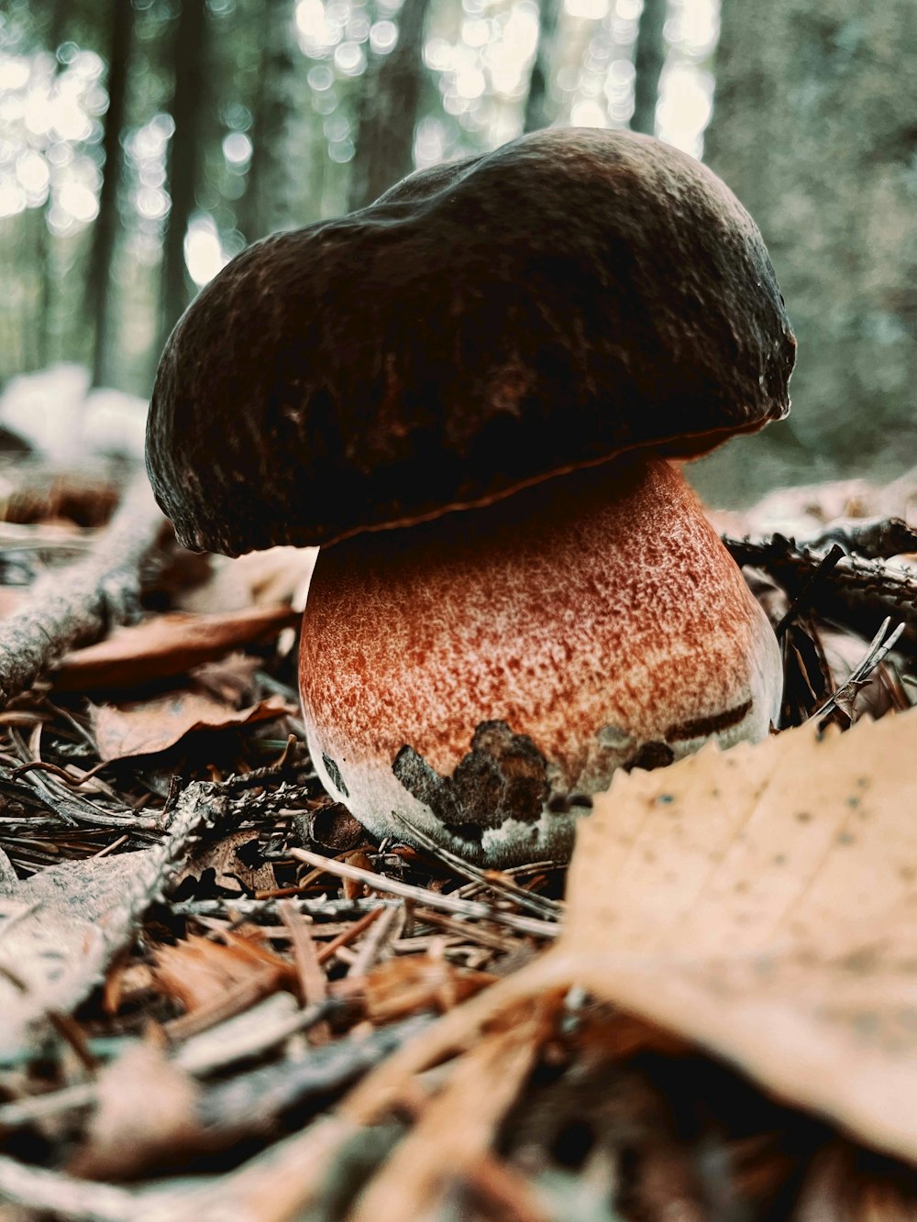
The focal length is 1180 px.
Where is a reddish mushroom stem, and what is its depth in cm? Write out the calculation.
Position in the image: (528, 657)
Endpoints: (308, 731), (745, 588)
Span in pixels = sqrt((745 - 308)^2 + (731 - 588)^2) = 460 px
Physical span ≈ 5.7 cm
Distance = focal length * physical span / span in pixels = 1180 * 5.7 / 460 = 14.6 cm
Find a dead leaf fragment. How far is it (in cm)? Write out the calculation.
Position in the image: (169, 646)
Endpoints: (54, 678), (299, 612)
Span in pixels = sqrt((299 - 54)^2 + (678 - 612)^2) = 254 px
Physical span ≈ 4.4 cm
Distance = focal length * physical span / span in pixels = 1180 * 4.4 / 254 = 20.4 cm
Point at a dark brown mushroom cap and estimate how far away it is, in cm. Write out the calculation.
Position in the image: (469, 345)
Endpoints: (147, 443), (763, 252)
Span in pixels = sqrt((763 - 147)^2 + (443 - 252)^2) = 645 px
Physical span ≈ 7.1 cm
Distance = focal length * physical span / span in pixels = 1180 * 7.1 / 645 = 13.0 cm
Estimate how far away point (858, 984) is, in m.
0.08
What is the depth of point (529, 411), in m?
0.12
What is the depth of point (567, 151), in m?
0.14
